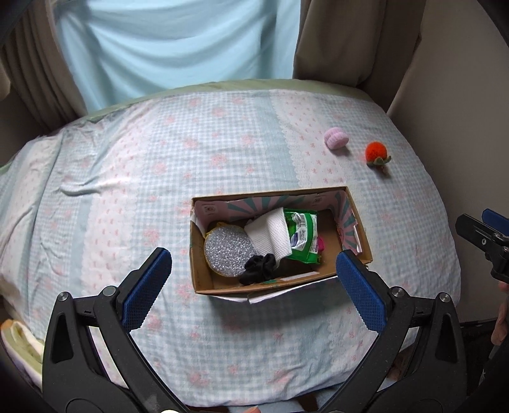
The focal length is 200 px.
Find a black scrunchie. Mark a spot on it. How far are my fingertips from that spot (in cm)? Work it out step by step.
Where the fingertips would meet: pixel (254, 245), depth ≈ 13.1 cm
Black scrunchie: pixel (259, 270), depth ≈ 33.4 cm
Forward = object depth − fingertip depth = 33.4 − 13.1 = 20.3 cm
Right of the fingertips ≈ 0.9 cm
Down from the fingertips ≈ 10.2 cm
Distance = √(forward² + right² + down²) = √(20.3² + 0.9² + 10.2²) = 22.7 cm
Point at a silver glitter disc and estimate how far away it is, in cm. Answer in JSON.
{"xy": [227, 250], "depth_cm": 36.5}
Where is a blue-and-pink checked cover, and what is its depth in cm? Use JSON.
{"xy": [127, 190], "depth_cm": 46.5}
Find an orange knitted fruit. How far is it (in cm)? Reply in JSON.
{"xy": [376, 153], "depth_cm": 49.3}
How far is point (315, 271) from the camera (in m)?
0.34
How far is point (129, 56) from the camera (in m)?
0.66
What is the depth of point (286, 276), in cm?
36.2
